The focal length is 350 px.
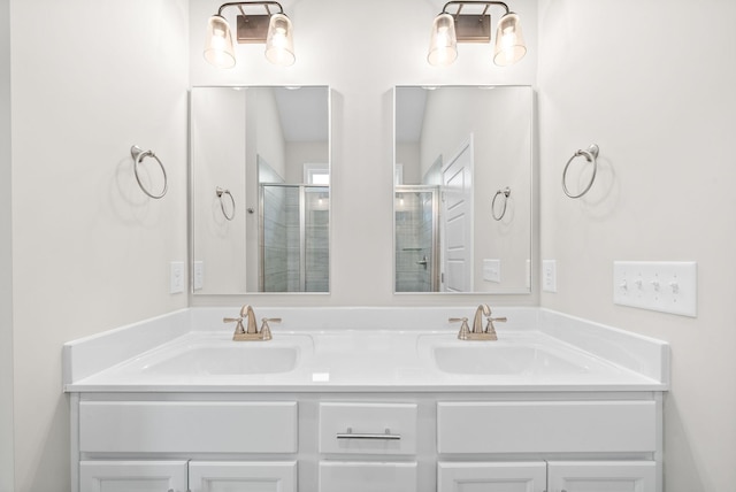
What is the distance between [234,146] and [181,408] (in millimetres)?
985

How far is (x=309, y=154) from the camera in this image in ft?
4.66

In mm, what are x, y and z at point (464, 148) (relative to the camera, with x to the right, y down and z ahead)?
(385, -390, 1414)

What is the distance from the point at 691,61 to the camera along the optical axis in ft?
2.54

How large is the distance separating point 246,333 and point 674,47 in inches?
58.6

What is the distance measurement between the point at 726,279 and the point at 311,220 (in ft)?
3.95

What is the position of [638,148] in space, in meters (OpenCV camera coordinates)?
(0.71, -0.25, 0.92)

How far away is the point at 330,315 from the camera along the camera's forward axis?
1.40 meters

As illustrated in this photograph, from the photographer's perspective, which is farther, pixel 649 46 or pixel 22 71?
pixel 649 46

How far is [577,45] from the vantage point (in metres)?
1.17

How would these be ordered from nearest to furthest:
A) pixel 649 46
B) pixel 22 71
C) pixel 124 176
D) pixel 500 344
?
pixel 22 71 < pixel 649 46 < pixel 124 176 < pixel 500 344

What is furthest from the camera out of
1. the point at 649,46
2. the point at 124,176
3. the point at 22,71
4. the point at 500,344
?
the point at 500,344

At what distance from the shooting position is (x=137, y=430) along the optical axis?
85 centimetres

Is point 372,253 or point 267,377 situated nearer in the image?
point 267,377

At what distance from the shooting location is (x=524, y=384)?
2.81 feet

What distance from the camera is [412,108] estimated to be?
1408mm

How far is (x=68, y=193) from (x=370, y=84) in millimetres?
1069

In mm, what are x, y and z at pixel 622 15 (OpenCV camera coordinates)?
(704, -637, 974)

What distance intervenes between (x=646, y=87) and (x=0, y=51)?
4.80 feet

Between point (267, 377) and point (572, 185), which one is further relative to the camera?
point (572, 185)

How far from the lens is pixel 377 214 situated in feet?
4.69

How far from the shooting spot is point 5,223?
73cm

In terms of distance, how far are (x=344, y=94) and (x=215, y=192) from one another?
0.65 m
